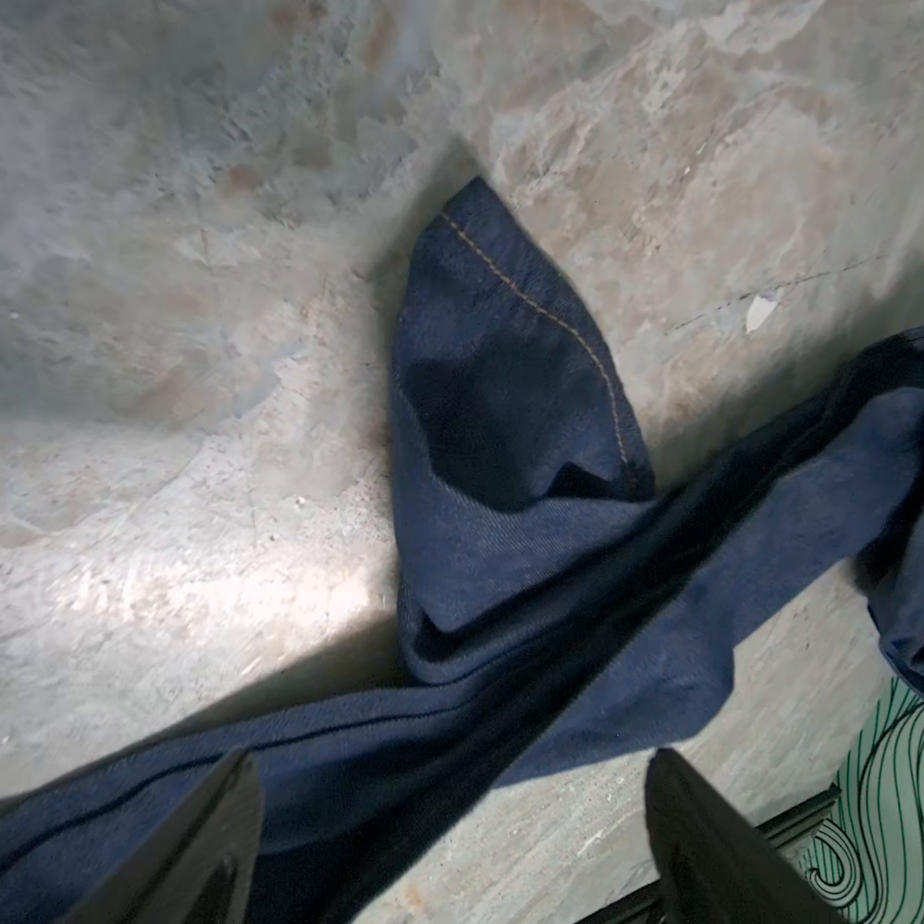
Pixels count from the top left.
(1) Vertical offset of the stitched hem seen at (557, 313) w.r.t. gripper axis, gripper frame.
(1) up by 5.5 cm
(2) down by 5.5 cm
Solution: 1
(2) The stitched hem seen at (557, 313) is on the left or the right of the end effector?
(1) left
(2) right
Solution: 2
(3) Please estimate how far the stitched hem seen at (557, 313) lies ahead of the gripper tips along its pointing axis.
(1) 22.8 cm
(2) 10.8 cm
(3) 2.4 cm
(4) 5.1 cm
Solution: 2
